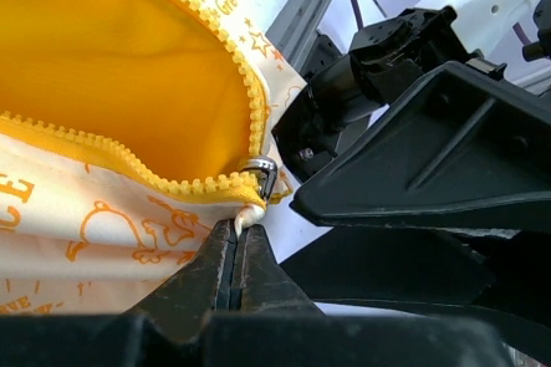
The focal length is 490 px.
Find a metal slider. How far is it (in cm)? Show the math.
Position in the image: (261, 167)
Edges: (251, 158), (273, 186)
Apparent size = √((273 − 251)² + (186 − 158)²) = 36 px
Physical size ≈ 1.1 cm
Depth = focal length × physical size ÷ apparent size = 490 × 1.1 ÷ 36 = 15.0 cm
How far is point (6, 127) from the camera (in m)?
0.15
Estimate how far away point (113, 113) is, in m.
0.16
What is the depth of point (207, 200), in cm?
13.8
